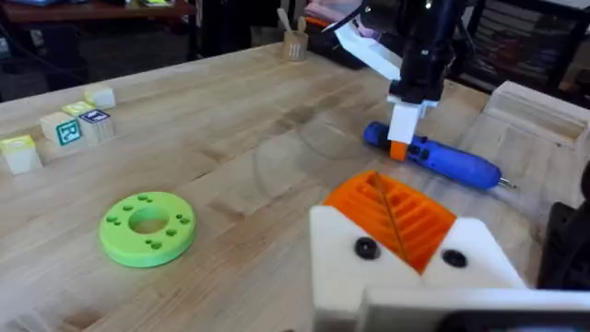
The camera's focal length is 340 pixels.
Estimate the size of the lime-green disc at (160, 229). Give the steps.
Physical span ≈ 9.0 cm
Edges: (100, 229), (195, 229)
Span in the image = 195 − 100 = 95 px
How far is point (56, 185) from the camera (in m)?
0.39
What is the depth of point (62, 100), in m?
0.54
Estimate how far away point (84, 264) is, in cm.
31.7
